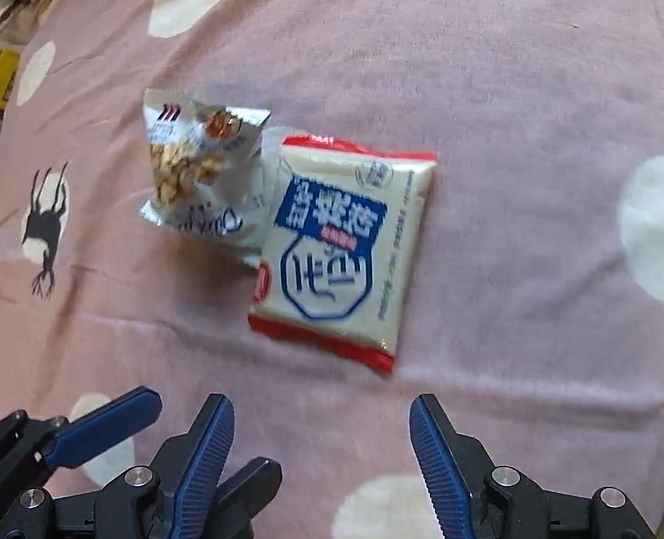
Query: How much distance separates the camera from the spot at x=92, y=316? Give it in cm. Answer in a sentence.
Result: In camera coordinates, the spot at x=92, y=316 has a depth of 21.0 cm.
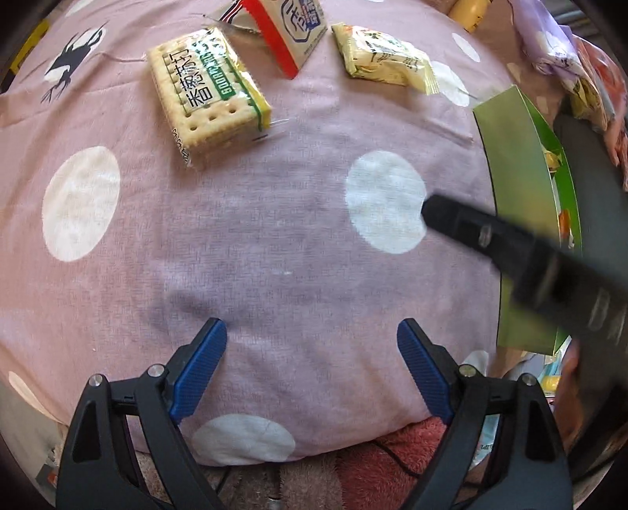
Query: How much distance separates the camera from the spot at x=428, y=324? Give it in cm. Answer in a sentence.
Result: In camera coordinates, the spot at x=428, y=324 has a depth of 15.0 cm.
